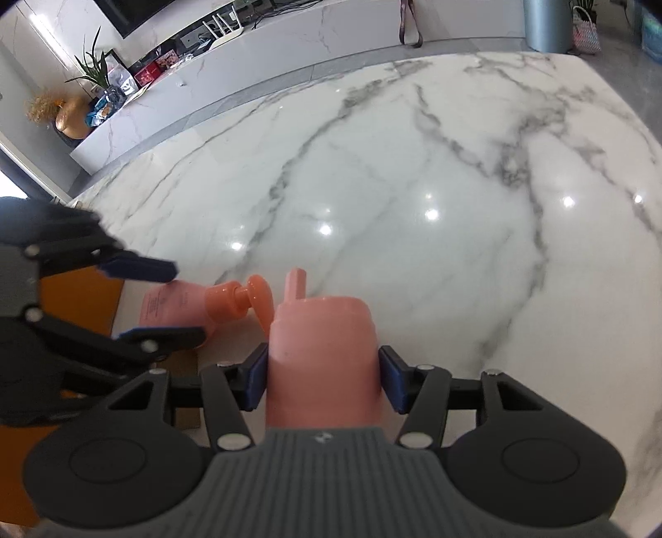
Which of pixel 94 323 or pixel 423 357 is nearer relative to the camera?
pixel 423 357

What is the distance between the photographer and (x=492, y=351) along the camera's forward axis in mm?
139

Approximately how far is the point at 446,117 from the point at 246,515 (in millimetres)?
294

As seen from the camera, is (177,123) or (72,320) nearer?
(72,320)

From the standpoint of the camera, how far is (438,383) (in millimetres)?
84

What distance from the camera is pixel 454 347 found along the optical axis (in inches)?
5.79

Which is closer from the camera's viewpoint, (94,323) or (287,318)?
(287,318)

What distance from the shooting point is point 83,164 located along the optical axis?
176.7 centimetres

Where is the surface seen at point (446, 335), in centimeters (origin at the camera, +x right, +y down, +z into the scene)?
(5.7, 2.7, 15.1)

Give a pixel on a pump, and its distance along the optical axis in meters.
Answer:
(323, 351), 0.111 meters

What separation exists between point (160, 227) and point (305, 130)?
0.632 ft

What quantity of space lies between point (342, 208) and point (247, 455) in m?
0.190

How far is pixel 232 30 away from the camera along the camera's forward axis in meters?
1.173

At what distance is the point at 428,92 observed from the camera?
0.262 m

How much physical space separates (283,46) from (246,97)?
0.354 m

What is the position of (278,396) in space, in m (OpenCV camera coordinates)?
(-0.021, 0.042, 0.109)

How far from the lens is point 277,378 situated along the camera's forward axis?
111 mm

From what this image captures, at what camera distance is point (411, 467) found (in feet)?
0.162
